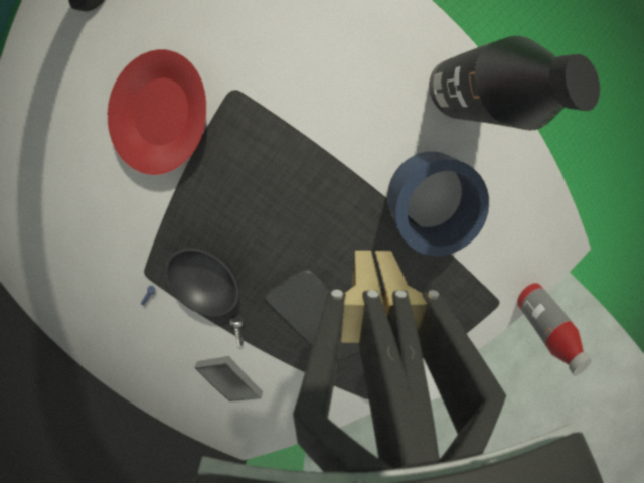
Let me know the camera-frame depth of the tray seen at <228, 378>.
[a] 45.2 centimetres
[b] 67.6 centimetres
a

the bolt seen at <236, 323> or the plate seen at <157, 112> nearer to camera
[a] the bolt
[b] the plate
b

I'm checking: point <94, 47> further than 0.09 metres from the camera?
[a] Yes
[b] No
a

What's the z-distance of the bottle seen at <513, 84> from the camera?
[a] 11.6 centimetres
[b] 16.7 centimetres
a

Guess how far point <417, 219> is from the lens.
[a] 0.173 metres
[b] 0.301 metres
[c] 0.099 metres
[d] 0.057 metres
b

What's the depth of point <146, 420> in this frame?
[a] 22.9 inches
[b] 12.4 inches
a

